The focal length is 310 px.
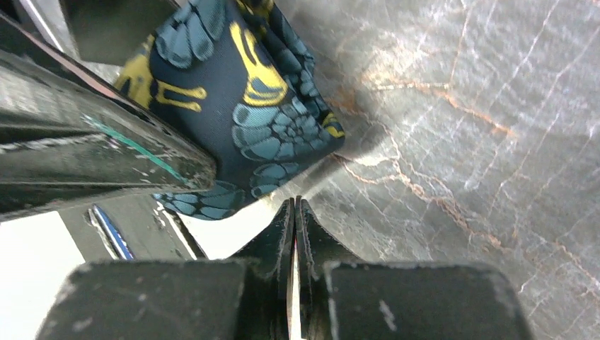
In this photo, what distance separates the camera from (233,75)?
9.5 centimetres

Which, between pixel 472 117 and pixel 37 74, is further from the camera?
pixel 472 117

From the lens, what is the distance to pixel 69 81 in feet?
0.24

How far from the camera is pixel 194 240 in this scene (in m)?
0.20

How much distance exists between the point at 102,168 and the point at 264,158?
0.169ft

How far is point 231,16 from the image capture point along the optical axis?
0.09 meters

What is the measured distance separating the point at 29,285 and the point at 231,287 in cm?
41.8

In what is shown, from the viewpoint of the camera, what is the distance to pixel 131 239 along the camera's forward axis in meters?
0.23

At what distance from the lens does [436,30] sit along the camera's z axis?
12.4cm

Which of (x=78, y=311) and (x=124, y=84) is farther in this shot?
(x=124, y=84)

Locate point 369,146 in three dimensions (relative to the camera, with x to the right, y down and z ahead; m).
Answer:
(0.033, -0.012, 0.142)

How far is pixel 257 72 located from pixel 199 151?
0.105 ft

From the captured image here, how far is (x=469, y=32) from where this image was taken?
4.67 inches

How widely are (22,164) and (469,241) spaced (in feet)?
0.52

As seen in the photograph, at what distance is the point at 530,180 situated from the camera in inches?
4.55

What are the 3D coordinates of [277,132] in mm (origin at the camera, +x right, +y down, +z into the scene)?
(-7, -13, 104)

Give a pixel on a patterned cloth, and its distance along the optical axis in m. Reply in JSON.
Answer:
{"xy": [247, 99], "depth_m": 0.097}

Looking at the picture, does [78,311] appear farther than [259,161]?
No
